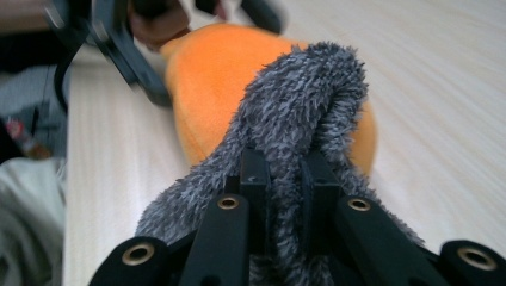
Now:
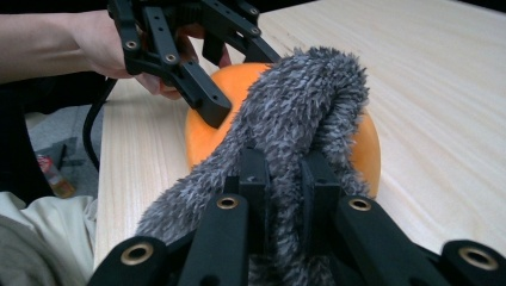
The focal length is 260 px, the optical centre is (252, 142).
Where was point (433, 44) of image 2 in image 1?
[405, 14]
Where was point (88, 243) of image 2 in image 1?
[62, 200]
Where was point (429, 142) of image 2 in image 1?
[384, 110]
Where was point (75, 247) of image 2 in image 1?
[50, 206]
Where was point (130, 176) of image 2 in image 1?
[99, 139]
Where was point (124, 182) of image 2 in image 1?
[93, 144]
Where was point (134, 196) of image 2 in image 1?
[103, 157]
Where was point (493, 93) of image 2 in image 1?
[449, 65]
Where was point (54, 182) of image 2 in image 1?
[27, 146]
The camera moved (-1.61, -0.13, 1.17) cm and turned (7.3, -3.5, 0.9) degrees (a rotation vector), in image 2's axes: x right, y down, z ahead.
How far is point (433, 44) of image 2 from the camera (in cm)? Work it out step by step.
Same point in image 1: (405, 14)
Lens distortion: small
With the camera's turn undone = (405, 14) rotated by (-7.3, 3.5, -0.9) degrees = (416, 47)
Parallax in x = 416 - 433 = -17 px
Pixels from centre = 416 - 252 = 164 px
Depth = (focal length · move right - pixels from centre · move ahead) / parallax = (260 · (-1.61) - 164 · 1.17) / (-17) = (-418.6 - 191.88) / (-17) = -610.48 / (-17) = 35.9 cm
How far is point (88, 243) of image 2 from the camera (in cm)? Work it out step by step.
Same point in image 1: (62, 200)
Lens distortion: small
With the camera's turn undone = (62, 200) rotated by (-7.3, 3.5, -0.9) degrees = (80, 236)
Parallax in x = 80 - 88 = -8 px, too small to triangulate
Depth by eye ≈ 28.2 cm
